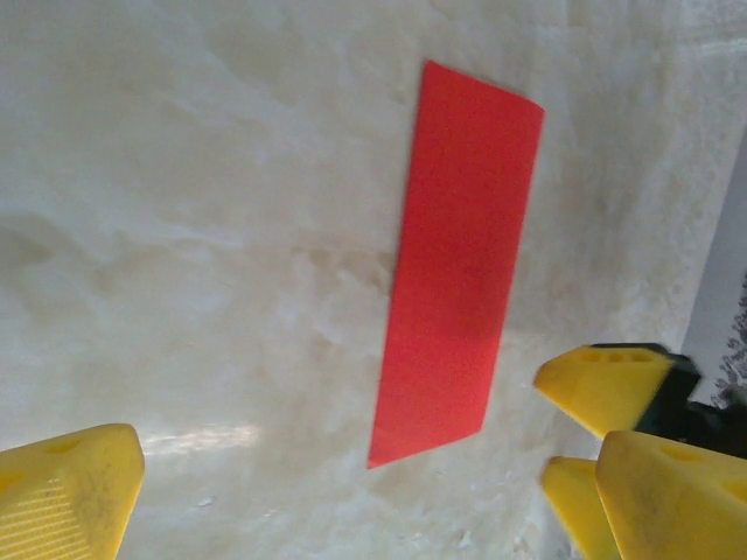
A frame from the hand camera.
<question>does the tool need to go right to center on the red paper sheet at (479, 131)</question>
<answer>Yes</answer>
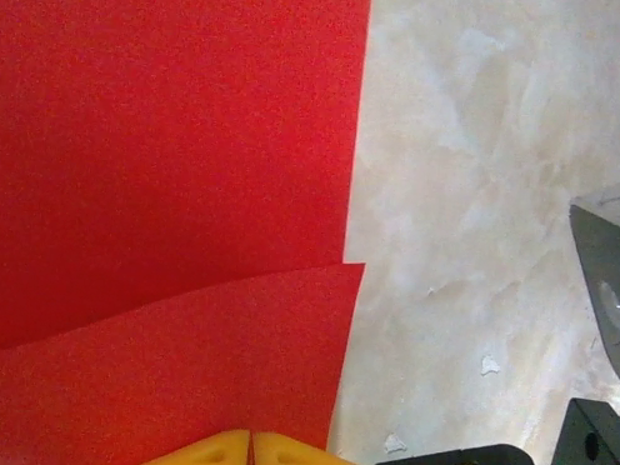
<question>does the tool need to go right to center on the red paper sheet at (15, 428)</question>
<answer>No</answer>
